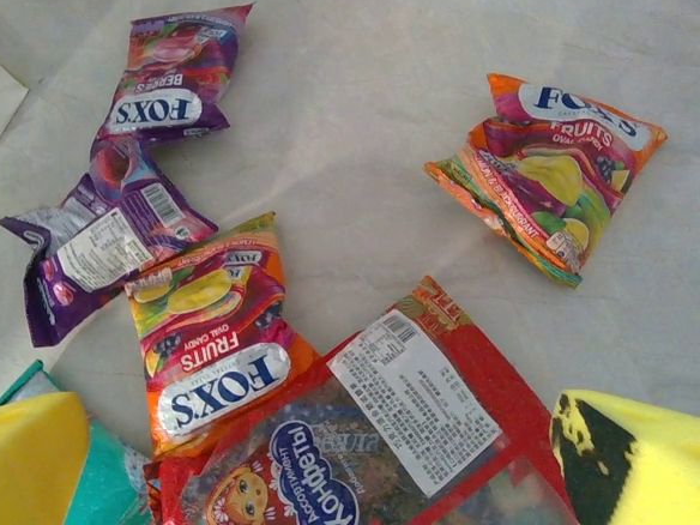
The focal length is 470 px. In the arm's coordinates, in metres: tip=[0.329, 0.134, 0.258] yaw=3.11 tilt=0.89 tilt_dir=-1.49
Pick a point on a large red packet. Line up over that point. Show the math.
Large red packet: pixel (414, 426)
Where the gripper would land: (365, 440)
Offset right in the image: about 0.028 m
Offset up in the image: about 0.007 m
Image right, in the arm's axes = (cos(yaw), sin(yaw)) = (cos(3.11), sin(3.11)) = (-1.000, 0.032)
Image up, in the arm's axes = (-sin(yaw), cos(yaw)) = (-0.032, -1.000)
Move = offset right * image right + offset up * image up = 0.028 * (-1.000, 0.032) + 0.007 * (-0.032, -1.000) = (-0.028, -0.006) m
New position = tip + move = (0.329, 0.134) + (-0.028, -0.006) = (0.301, 0.128) m
Length of the move = sqrt((-0.028)^2 + (-0.006)^2) = 0.029 m
Lined up already (within 0.02 m)? 0.029 >= 0.02, so no
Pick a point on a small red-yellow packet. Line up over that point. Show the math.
Small red-yellow packet: pixel (547, 170)
Where the gripper would land: (365, 440)
Offset right in the image: about 0.127 m
Offset up in the image: about 0.159 m
Image right, in the arm's axes = (cos(yaw), sin(yaw)) = (cos(3.11), sin(3.11)) = (-1.000, 0.032)
Image up, in the arm's axes = (-sin(yaw), cos(yaw)) = (-0.032, -1.000)
Move = offset right * image right + offset up * image up = 0.127 * (-1.000, 0.032) + 0.159 * (-0.032, -1.000) = (-0.132, -0.155) m
New position = tip + move = (0.329, 0.134) + (-0.132, -0.155) = (0.197, -0.021) m
Length of the move = sqrt((-0.132)^2 + (-0.155)^2) = 0.204 m
Lined up already (within 0.02 m)? 0.204 >= 0.02, so no
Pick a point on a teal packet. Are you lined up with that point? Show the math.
Teal packet: pixel (109, 498)
Where the gripper would land: (365, 440)
Offset right in the image: about -0.167 m
Offset up in the image: about -0.032 m
Image right, in the arm's axes = (cos(yaw), sin(yaw)) = (cos(3.11), sin(3.11)) = (-1.000, 0.032)
Image up, in the arm's axes = (-sin(yaw), cos(yaw)) = (-0.032, -1.000)
Move = offset right * image right + offset up * image up = -0.167 * (-1.000, 0.032) + (-0.032) * (-0.032, -1.000) = (0.168, 0.027) m
New position = tip + move = (0.329, 0.134) + (0.168, 0.027) = (0.497, 0.161) m
Length of the move = sqrt(0.168^2 + 0.027^2) = 0.170 m
Lined up (within 0.02 m)? 0.170 >= 0.02, so no
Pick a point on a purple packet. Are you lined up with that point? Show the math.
Purple packet: pixel (122, 219)
Where the gripper would land: (365, 440)
Offset right in the image: about -0.175 m
Offset up in the image: about 0.157 m
Image right, in the arm's axes = (cos(yaw), sin(yaw)) = (cos(3.11), sin(3.11)) = (-1.000, 0.032)
Image up, in the arm's axes = (-sin(yaw), cos(yaw)) = (-0.032, -1.000)
Move = offset right * image right + offset up * image up = -0.175 * (-1.000, 0.032) + 0.157 * (-0.032, -1.000) = (0.170, -0.163) m
New position = tip + move = (0.329, 0.134) + (0.170, -0.163) = (0.499, -0.029) m
Length of the move = sqrt(0.170^2 + (-0.163)^2) = 0.236 m
Lined up (within 0.02 m)? 0.236 >= 0.02, so no
